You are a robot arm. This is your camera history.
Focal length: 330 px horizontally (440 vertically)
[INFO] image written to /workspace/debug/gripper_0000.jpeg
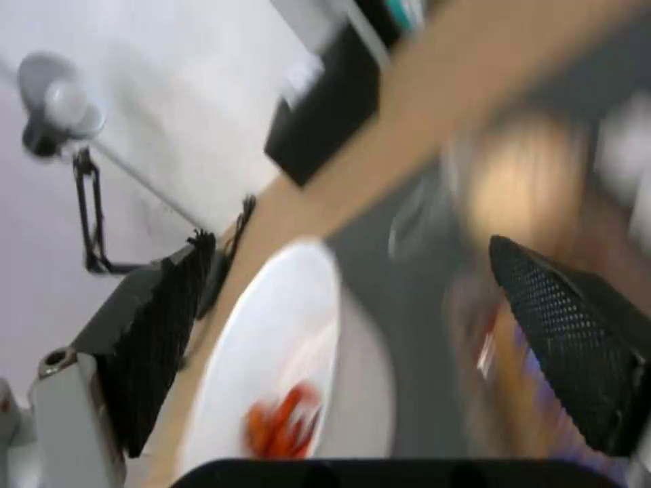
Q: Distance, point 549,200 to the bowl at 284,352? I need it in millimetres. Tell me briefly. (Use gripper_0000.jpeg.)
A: Approximately 290 millimeters.
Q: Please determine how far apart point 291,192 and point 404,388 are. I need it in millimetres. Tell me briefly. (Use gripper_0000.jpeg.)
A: roughly 465 millimeters
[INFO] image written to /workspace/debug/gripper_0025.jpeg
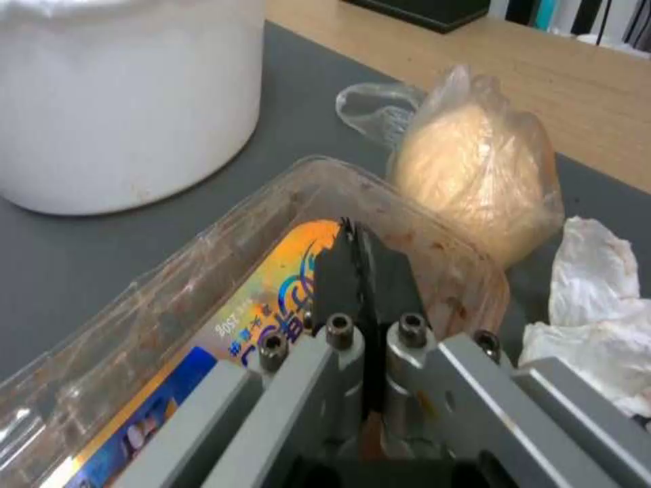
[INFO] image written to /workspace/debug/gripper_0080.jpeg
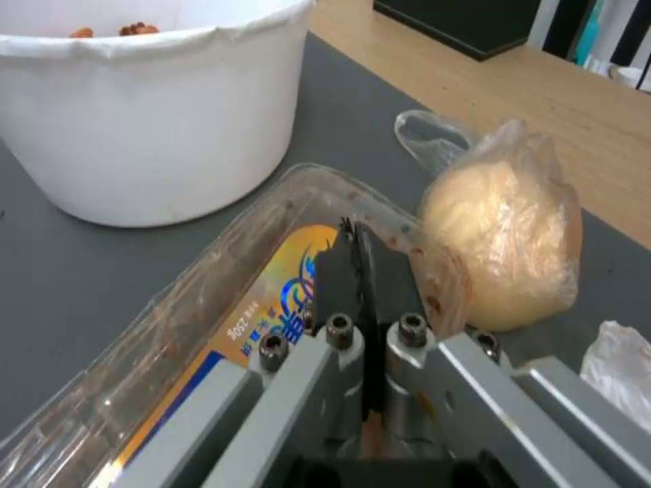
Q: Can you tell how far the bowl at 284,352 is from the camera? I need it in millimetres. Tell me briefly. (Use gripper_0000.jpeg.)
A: 394 millimeters from the camera.
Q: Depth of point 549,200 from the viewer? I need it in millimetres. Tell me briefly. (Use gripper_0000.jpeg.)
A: It's 241 millimeters away.
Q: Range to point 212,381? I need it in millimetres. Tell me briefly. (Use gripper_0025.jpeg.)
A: It's roughly 73 millimeters from the lens.
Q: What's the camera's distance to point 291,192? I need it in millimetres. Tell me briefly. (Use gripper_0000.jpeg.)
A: Its depth is about 699 millimeters.
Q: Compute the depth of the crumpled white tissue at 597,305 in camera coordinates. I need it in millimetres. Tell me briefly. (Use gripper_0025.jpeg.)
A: Around 131 millimeters.
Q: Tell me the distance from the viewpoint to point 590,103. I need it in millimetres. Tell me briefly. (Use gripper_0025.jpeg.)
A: Roughly 309 millimeters.
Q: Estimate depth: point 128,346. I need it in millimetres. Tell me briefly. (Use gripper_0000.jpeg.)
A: It's roughly 76 millimeters from the lens.
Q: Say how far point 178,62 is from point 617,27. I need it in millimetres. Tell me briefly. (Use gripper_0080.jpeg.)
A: Looks like 1224 millimeters.
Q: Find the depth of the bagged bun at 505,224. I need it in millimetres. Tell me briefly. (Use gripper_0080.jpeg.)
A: I'd say 159 millimeters.
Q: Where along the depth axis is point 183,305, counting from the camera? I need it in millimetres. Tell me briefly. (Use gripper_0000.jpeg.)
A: 102 millimeters, roughly.
